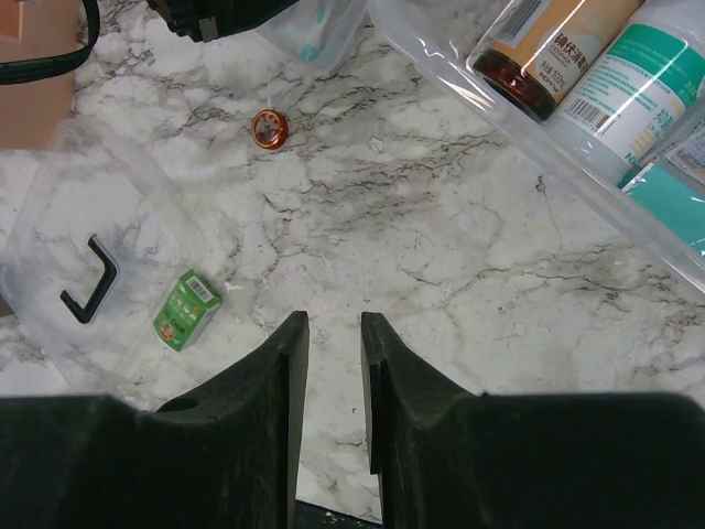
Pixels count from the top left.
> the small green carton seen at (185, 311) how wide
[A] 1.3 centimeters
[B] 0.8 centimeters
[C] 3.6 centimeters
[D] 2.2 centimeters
C
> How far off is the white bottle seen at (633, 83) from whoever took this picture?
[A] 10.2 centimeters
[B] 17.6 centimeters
B
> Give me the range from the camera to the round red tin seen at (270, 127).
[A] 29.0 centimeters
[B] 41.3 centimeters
A
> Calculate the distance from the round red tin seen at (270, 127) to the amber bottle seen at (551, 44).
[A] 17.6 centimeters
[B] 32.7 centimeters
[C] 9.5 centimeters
A
